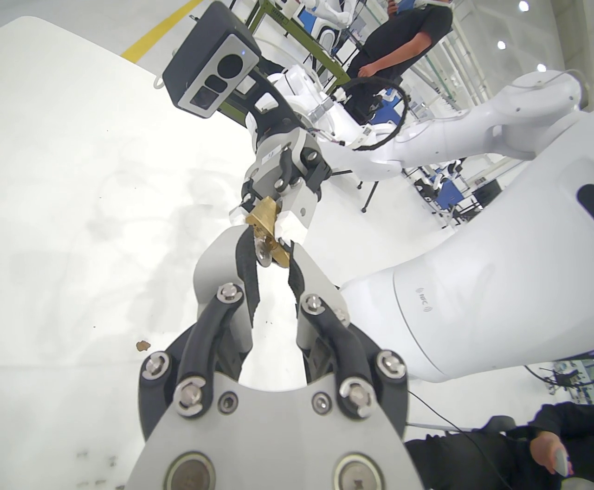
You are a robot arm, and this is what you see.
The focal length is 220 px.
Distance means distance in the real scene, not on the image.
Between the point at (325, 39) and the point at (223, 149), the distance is 2.437 meters.
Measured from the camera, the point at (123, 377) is 0.218 meters away.
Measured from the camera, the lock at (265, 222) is 0.144 meters away.
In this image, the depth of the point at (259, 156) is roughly 0.214 meters.
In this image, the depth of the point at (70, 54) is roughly 0.358 meters.
